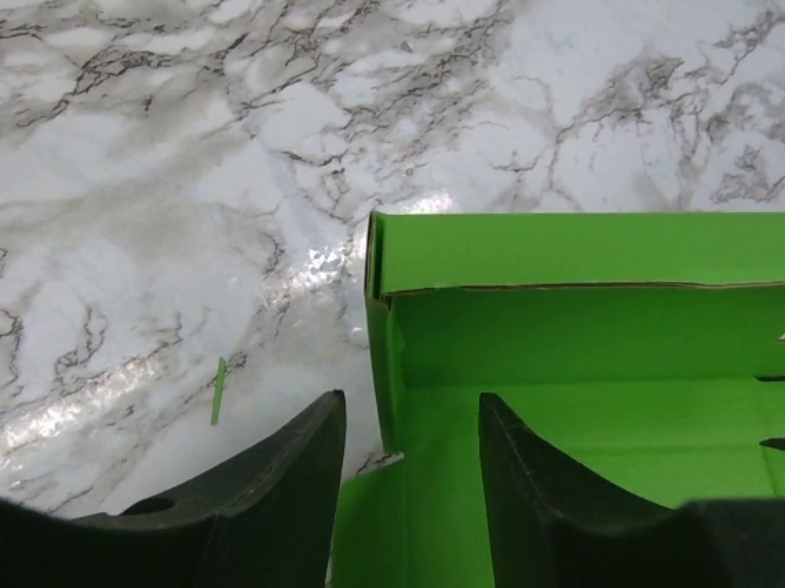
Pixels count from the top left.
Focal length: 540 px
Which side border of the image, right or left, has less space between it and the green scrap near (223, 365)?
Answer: left
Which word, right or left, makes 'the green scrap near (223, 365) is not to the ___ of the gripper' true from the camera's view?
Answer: right
